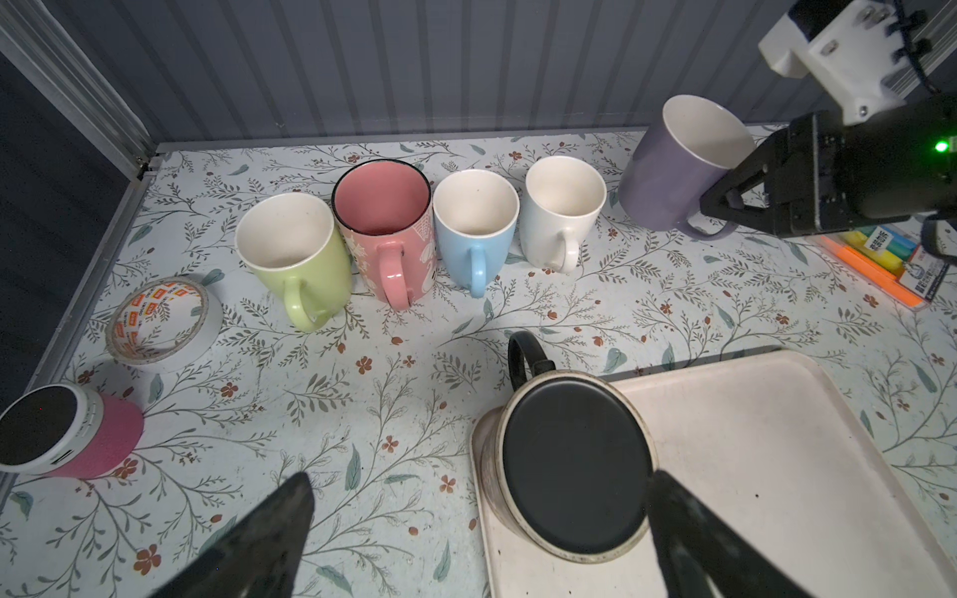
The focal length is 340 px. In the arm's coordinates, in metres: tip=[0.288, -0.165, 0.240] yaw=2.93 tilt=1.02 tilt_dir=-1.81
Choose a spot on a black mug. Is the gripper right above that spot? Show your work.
Black mug: pixel (574, 461)
Where the gripper would land: (465, 514)
Error right in the picture ≈ 0.066 m
Error up in the picture ≈ 0.023 m
Picture right, in the arm's axes = (cos(yaw), sin(yaw)) = (cos(2.93), sin(2.93)) = (-0.978, 0.210)
Picture up, in the arm's axes = (-sin(yaw), cos(yaw)) = (-0.210, -0.978)
Move = error right * picture right + error up * picture up = 0.066 * (-0.978, 0.210) + 0.023 * (-0.210, -0.978) = (-0.069, -0.009) m
Target = tip + move = (0.288, -0.165) + (-0.069, -0.009) = (0.219, -0.174) m
Distance to move = sqrt((-0.069)^2 + (-0.009)^2) = 0.070 m
Lined up (within 0.02 m)? 0.070 >= 0.02, so no
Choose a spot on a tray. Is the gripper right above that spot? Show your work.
Tray: pixel (776, 440)
Where the gripper would land: (465, 514)
Error right in the picture ≈ 0.301 m
Error up in the picture ≈ 0.054 m
Picture right, in the arm's axes = (cos(yaw), sin(yaw)) = (cos(2.93), sin(2.93)) = (-0.978, 0.210)
Picture up, in the arm's axes = (-sin(yaw), cos(yaw)) = (-0.210, -0.978)
Move = error right * picture right + error up * picture up = 0.301 * (-0.978, 0.210) + 0.054 * (-0.210, -0.978) = (-0.306, 0.010) m
Target = tip + move = (0.288, -0.165) + (-0.306, 0.010) = (-0.018, -0.155) m
Distance to move = sqrt((-0.306)^2 + 0.010^2) = 0.306 m
Lined up (within 0.02 m)? 0.306 >= 0.02, so no
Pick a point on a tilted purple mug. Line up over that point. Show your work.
Tilted purple mug: pixel (668, 176)
Where the gripper would land: (465, 514)
Error right in the picture ≈ 0.173 m
Error up in the picture ≈ 0.233 m
Picture right, in the arm's axes = (cos(yaw), sin(yaw)) = (cos(2.93), sin(2.93)) = (-0.978, 0.210)
Picture up, in the arm's axes = (-sin(yaw), cos(yaw)) = (-0.210, -0.978)
Move = error right * picture right + error up * picture up = 0.173 * (-0.978, 0.210) + 0.233 * (-0.210, -0.978) = (-0.218, -0.192) m
Target = tip + move = (0.288, -0.165) + (-0.218, -0.192) = (0.070, -0.357) m
Distance to move = sqrt((-0.218)^2 + (-0.192)^2) = 0.290 m
Lined up to begin with (within 0.02 m)? 0.290 >= 0.02, so no
